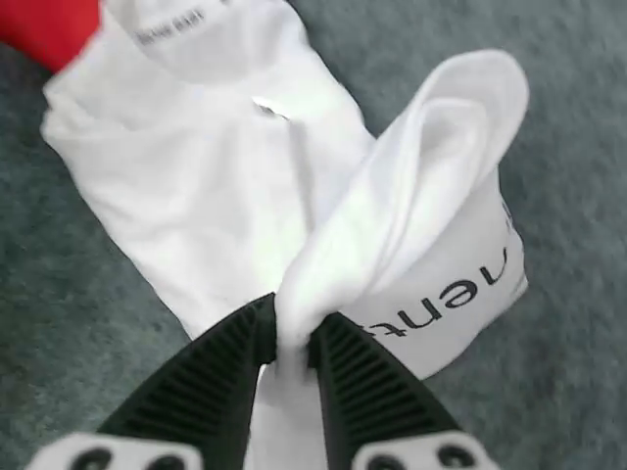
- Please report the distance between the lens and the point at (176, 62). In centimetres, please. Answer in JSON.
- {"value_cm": 17}
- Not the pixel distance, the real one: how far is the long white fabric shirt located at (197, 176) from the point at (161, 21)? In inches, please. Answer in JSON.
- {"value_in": 2}
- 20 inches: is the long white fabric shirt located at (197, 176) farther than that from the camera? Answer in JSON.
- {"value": false}
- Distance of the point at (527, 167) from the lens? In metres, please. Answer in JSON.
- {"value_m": 0.21}
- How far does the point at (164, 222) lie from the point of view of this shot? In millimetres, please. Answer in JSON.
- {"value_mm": 182}
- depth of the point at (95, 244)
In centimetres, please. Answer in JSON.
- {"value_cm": 19}
